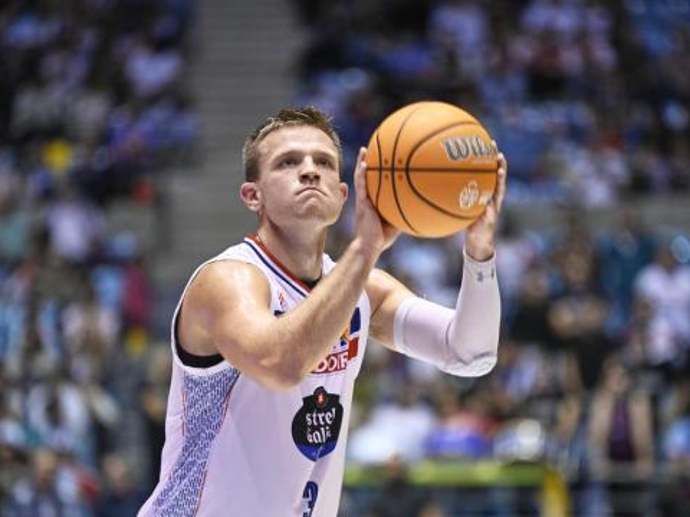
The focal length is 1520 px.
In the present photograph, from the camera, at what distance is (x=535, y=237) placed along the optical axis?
19166 millimetres

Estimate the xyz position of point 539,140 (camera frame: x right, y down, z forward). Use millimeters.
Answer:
(2636, -1605, 20567)

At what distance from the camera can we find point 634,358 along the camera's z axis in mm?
16397

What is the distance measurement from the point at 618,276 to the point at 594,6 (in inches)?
224

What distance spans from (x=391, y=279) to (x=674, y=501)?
9.32 m

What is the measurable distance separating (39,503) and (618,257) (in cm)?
732

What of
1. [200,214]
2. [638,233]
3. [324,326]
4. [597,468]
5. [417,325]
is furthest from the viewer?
[200,214]

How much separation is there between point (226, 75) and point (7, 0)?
414cm

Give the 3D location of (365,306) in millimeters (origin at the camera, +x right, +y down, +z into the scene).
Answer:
(80, 185, 5851)

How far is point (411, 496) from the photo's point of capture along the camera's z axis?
1507cm

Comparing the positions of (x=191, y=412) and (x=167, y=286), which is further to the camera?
(x=167, y=286)

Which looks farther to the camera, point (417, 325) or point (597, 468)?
point (597, 468)

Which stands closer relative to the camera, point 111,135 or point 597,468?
point 597,468

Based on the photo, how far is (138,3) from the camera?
2420cm

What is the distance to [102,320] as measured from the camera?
18.1 meters

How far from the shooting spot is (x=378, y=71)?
72.6 feet

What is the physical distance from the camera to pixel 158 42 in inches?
929

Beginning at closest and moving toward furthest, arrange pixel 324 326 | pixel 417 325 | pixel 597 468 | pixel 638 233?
pixel 324 326
pixel 417 325
pixel 597 468
pixel 638 233

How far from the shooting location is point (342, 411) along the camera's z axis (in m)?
5.62

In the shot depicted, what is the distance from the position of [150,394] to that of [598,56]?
8.56 metres

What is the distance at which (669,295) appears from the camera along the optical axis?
17.4m

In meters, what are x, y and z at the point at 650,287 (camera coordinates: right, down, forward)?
(3.53, 0.34, 17.53)

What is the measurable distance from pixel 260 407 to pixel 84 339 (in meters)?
12.6
